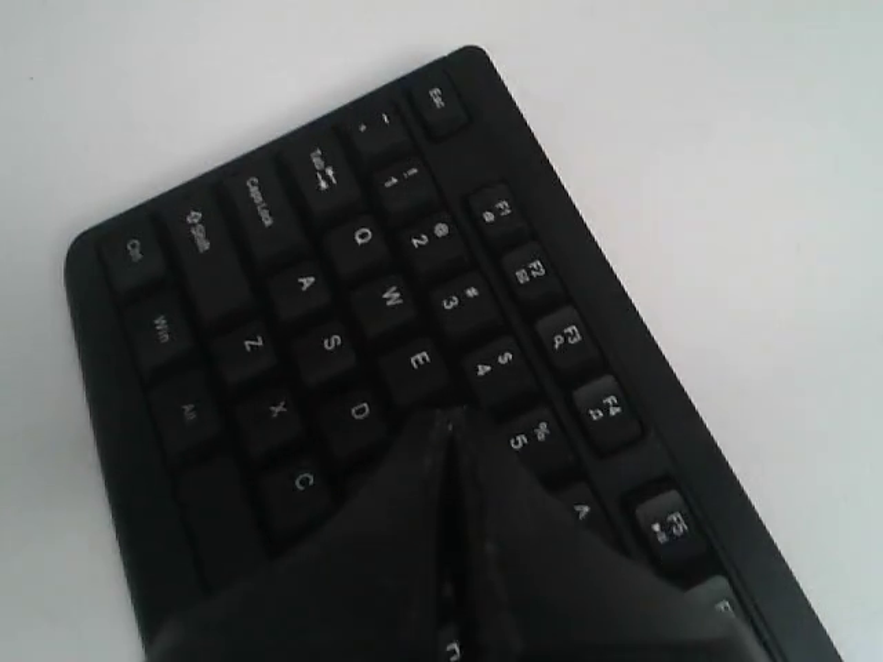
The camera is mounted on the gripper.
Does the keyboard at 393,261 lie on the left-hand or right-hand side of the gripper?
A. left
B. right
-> A.
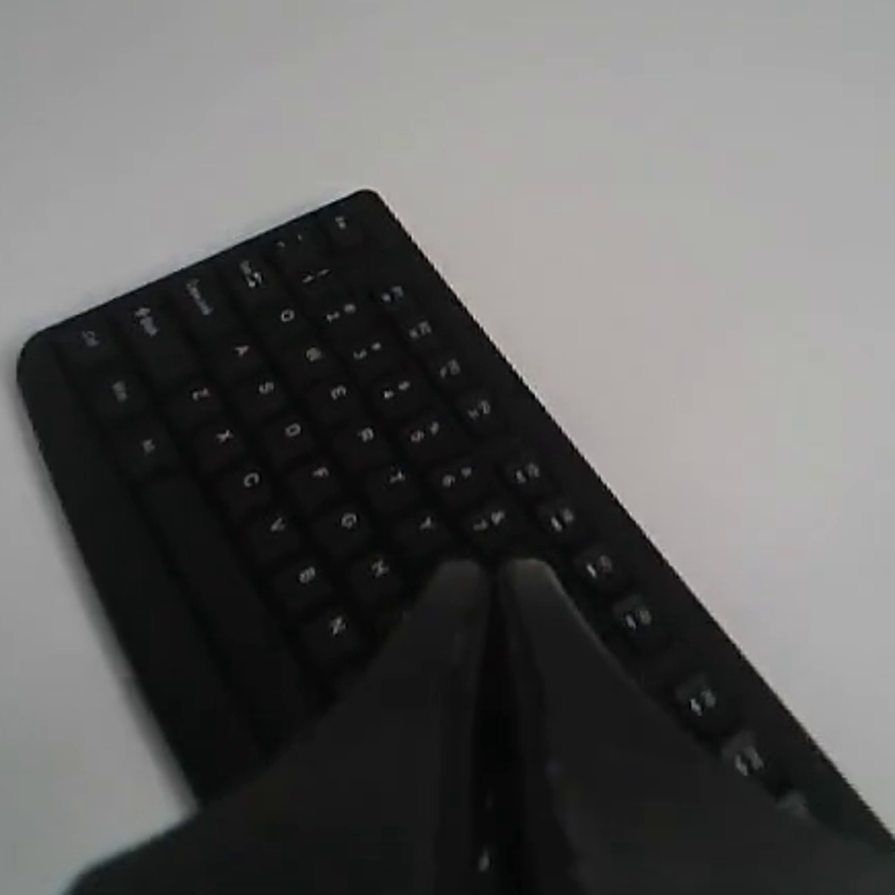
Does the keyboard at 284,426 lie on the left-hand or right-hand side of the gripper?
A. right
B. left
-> B.
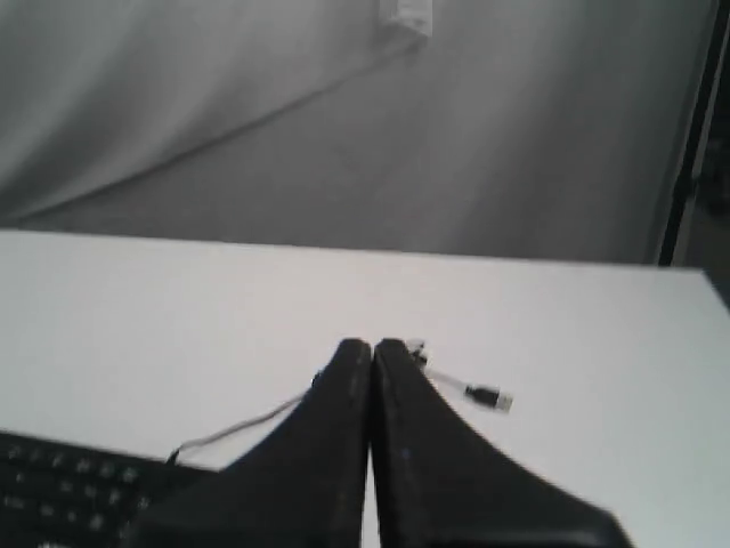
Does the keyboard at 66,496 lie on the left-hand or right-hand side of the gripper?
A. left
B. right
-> A.
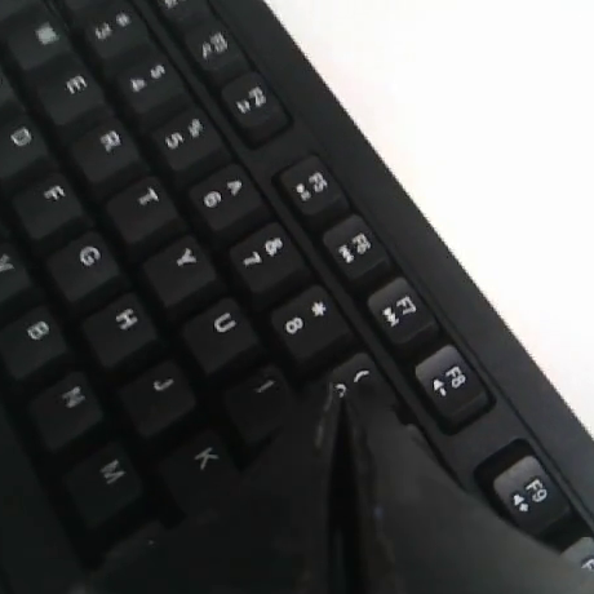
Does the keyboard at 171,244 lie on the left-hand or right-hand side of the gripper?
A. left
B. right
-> A.
